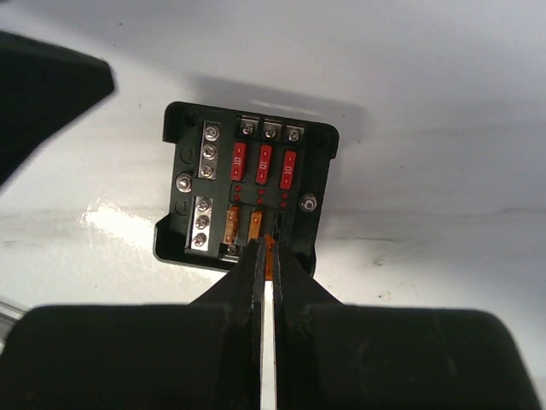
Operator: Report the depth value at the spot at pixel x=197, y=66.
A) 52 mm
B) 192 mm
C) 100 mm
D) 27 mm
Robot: B) 192 mm
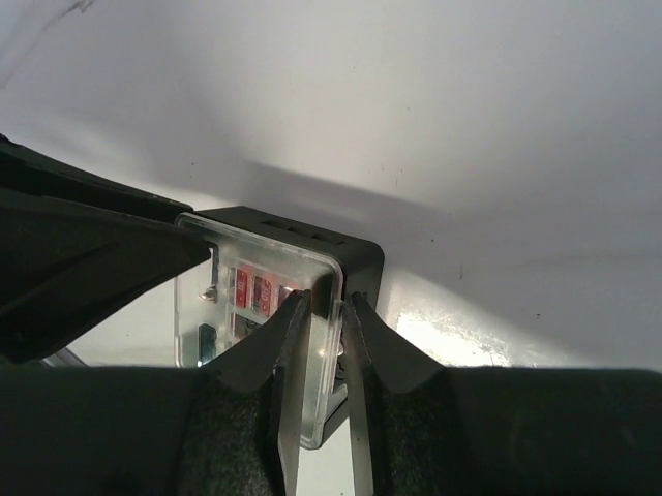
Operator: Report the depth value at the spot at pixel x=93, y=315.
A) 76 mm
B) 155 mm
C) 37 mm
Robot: B) 155 mm
